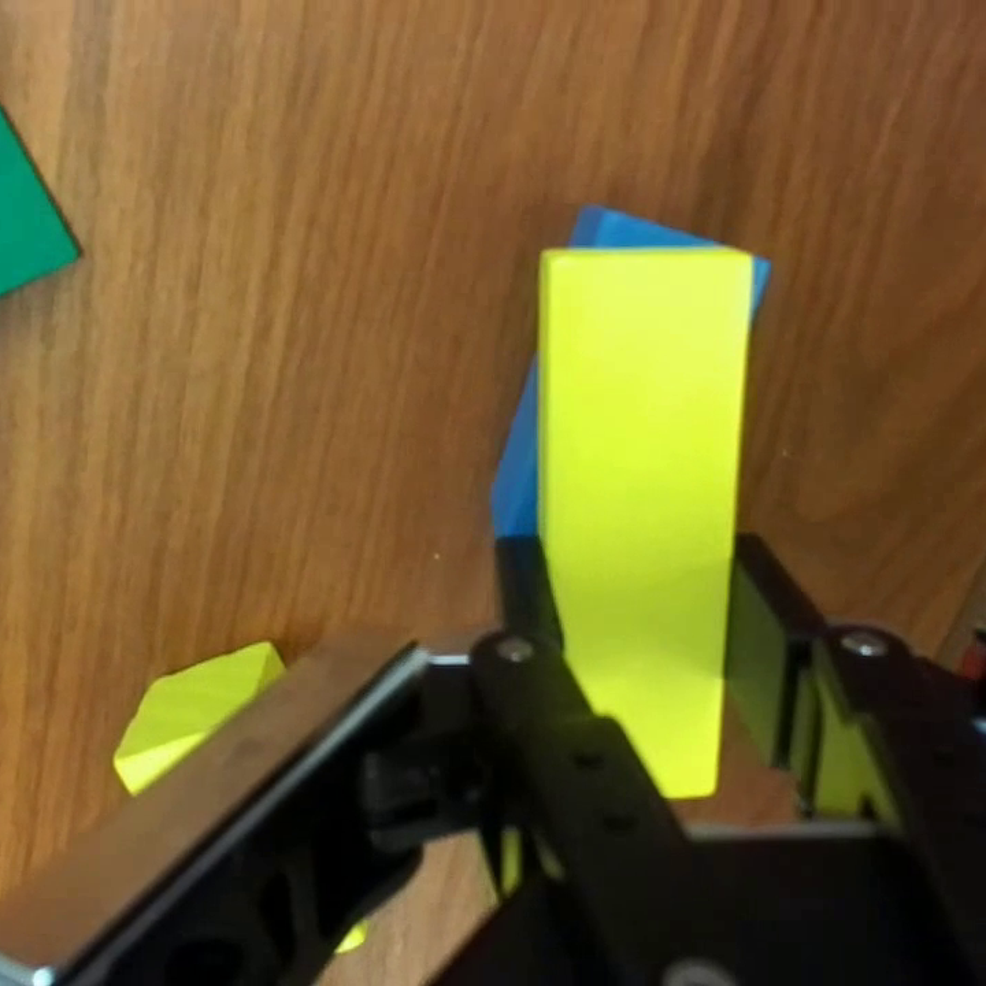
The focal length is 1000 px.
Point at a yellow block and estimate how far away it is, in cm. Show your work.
Position in the image: (645, 310)
Edges: (539, 514), (735, 525)
Size in pixels = sqrt((735 - 539)^2 + (525 - 514)^2) = 196 px
Physical size ≈ 3.1 cm
Distance from the camera = focal length * physical size / size in pixels = 1000 * 3.1 / 196 = 15.8 cm
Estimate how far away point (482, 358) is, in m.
0.20
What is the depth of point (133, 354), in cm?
19.4
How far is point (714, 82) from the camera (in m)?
0.18
